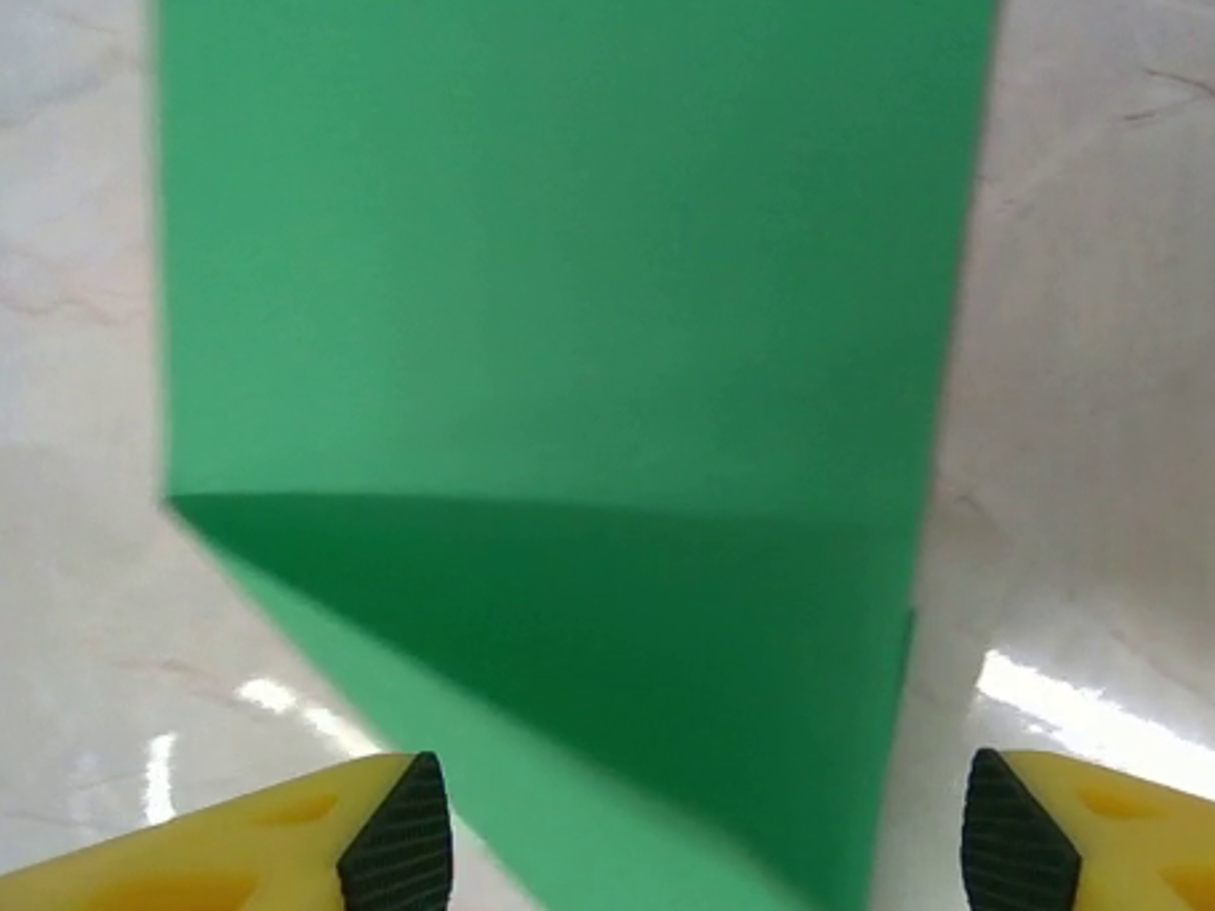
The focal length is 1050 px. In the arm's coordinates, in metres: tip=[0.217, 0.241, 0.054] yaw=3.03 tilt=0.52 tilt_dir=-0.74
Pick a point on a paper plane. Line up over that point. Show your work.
Paper plane: pixel (568, 251)
Going straight down, the gripper lands at: (857, 631)
Error right in the picture ~ -0.041 m
Error up in the picture ~ 0.049 m
Picture right, in the arm's axes = (cos(yaw), sin(yaw)) = (cos(3.03), sin(3.03)) = (-0.994, 0.111)
Picture up, in the arm's axes = (-sin(yaw), cos(yaw)) = (-0.111, -0.994)
Move = error right * picture right + error up * picture up = -0.041 * (-0.994, 0.111) + 0.049 * (-0.111, -0.994) = (0.035, -0.053) m
Target = tip + move = (0.217, 0.241) + (0.035, -0.053) = (0.252, 0.188) m
Distance to move = sqrt(0.035**2 + (-0.053)**2) = 0.064 m
Lined up to begin with (within 0.02 m)? 0.064 >= 0.02, so no
